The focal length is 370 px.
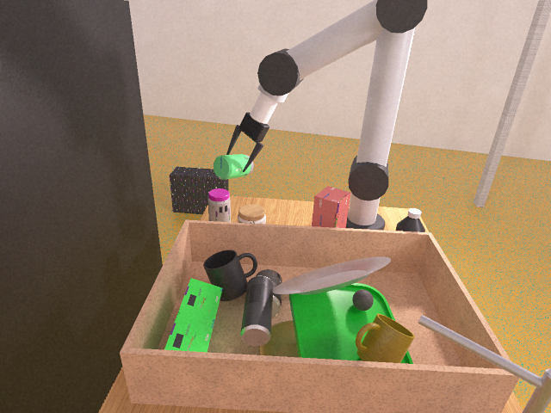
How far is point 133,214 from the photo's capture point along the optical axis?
118.8 cm

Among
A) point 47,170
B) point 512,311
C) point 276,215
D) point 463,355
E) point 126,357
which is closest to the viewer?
point 126,357

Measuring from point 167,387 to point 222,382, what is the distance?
0.299ft

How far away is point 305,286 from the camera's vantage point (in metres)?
0.73

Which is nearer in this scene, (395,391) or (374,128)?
(395,391)

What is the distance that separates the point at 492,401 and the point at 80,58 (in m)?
1.05

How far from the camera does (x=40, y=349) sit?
31.00 inches

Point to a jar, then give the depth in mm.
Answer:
(232, 166), 1093 mm

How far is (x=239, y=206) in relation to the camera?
1.24m

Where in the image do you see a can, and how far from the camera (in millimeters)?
(257, 311), 662 millimeters

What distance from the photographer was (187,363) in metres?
0.57

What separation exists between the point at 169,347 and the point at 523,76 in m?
2.54

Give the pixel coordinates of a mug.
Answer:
(383, 341)

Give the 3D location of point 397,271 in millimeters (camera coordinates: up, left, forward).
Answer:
(-166, -311, 954)

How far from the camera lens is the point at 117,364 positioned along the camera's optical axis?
1.16 metres

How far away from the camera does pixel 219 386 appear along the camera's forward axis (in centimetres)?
59.2

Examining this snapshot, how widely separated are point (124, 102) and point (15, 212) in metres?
0.50

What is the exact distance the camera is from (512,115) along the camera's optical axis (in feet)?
7.72

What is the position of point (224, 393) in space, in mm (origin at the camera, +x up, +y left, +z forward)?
(-300, 82, 599)

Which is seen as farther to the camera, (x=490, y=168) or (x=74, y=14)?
(x=490, y=168)
